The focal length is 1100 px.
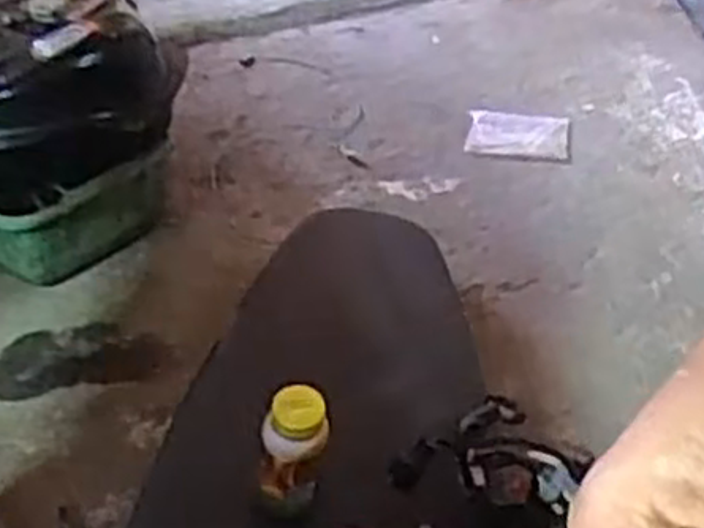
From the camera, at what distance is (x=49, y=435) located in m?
1.167

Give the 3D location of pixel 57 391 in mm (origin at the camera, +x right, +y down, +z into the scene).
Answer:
(-295, 131, 1202)

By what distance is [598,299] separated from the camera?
127.3cm

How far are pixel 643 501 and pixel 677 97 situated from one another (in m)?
1.431

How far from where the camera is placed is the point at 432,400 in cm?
111.9

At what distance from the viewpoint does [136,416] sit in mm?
1172

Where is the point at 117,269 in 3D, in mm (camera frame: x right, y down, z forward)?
(-270, 7, 1373)

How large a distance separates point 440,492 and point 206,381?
9.30 inches

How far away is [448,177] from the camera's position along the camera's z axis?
147.6 centimetres

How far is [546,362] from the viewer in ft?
3.882

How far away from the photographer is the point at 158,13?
1824mm

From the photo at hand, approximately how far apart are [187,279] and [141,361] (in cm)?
14.2

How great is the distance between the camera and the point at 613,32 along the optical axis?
1698 mm

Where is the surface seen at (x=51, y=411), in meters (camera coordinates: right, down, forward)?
(-0.296, 0.149, 1.181)

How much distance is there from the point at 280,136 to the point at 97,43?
1.292ft

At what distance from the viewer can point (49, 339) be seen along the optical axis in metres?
1.274

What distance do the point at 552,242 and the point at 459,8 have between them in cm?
61.6

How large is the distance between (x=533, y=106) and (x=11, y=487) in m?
0.865

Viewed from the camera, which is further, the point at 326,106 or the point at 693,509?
the point at 326,106

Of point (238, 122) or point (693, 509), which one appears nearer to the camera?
point (693, 509)
